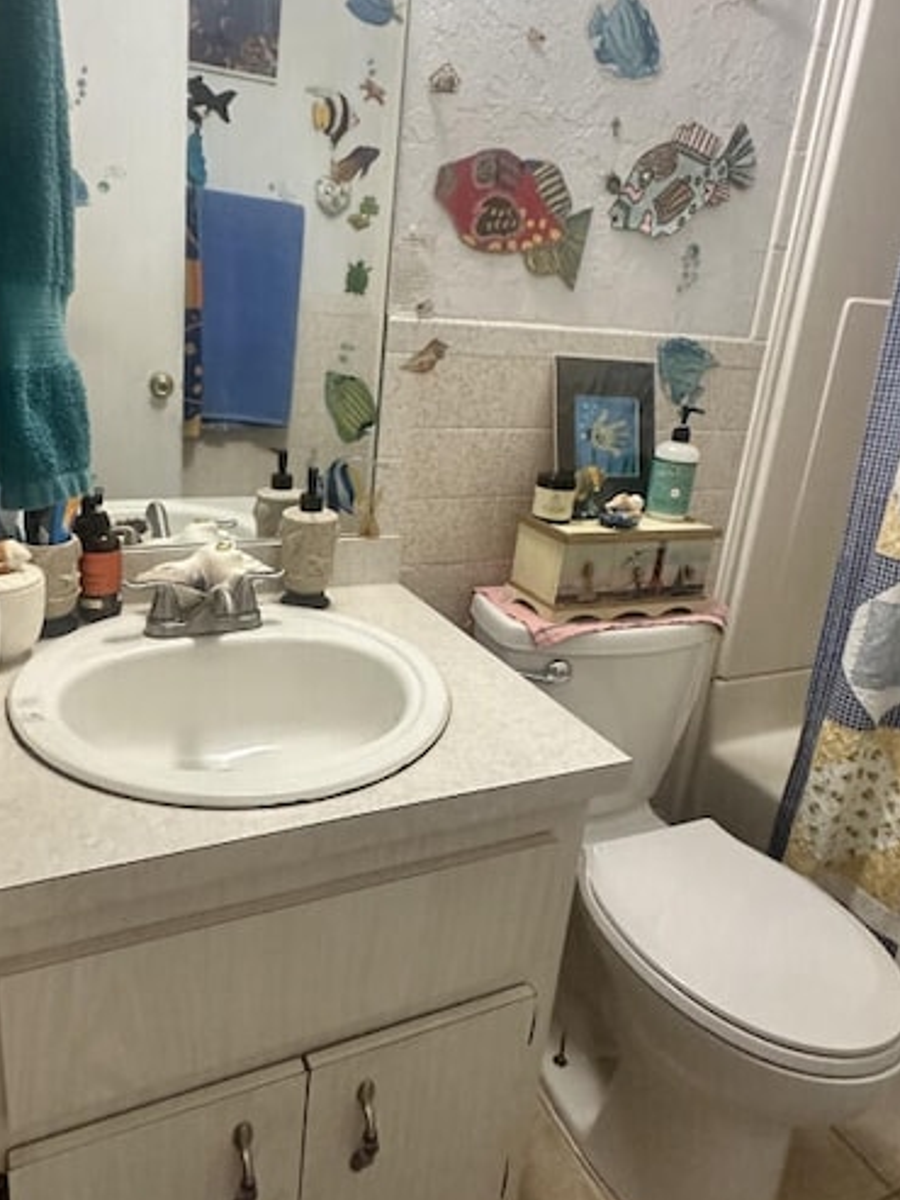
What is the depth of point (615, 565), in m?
1.365
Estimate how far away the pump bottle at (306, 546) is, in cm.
120.2
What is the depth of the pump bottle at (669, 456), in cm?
143.0
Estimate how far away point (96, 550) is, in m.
1.082
